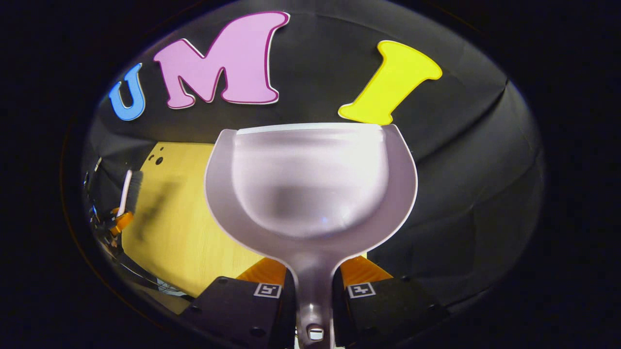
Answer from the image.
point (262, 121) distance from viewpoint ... 16.9 inches
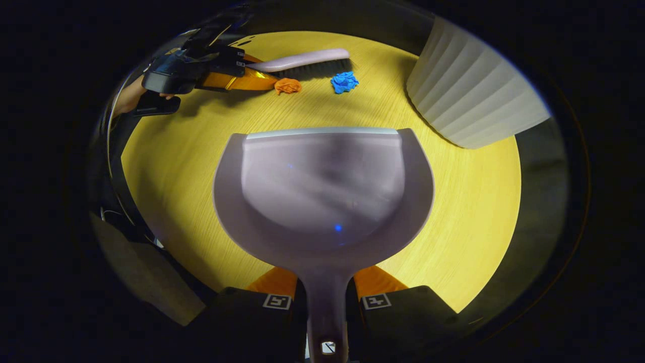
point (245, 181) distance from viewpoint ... 6.5 inches
